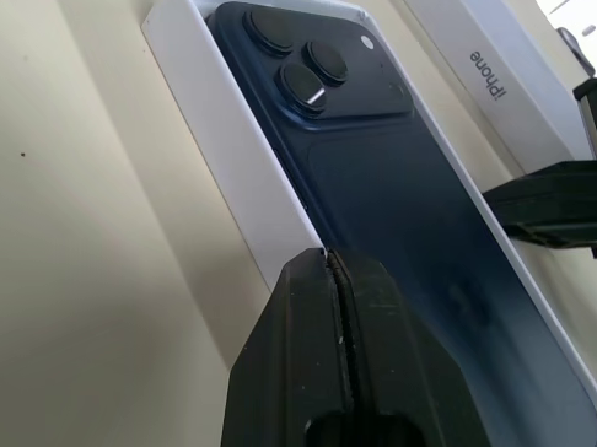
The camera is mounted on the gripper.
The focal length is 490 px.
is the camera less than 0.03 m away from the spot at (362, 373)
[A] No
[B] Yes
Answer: A
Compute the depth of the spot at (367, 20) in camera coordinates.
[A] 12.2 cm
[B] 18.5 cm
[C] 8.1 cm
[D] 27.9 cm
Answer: B
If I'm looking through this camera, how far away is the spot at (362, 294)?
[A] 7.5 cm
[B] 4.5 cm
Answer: A
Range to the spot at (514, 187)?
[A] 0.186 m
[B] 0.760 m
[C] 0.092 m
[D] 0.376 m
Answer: A
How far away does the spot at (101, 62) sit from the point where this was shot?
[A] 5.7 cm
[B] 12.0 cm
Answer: B
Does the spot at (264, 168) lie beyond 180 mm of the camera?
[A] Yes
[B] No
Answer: B
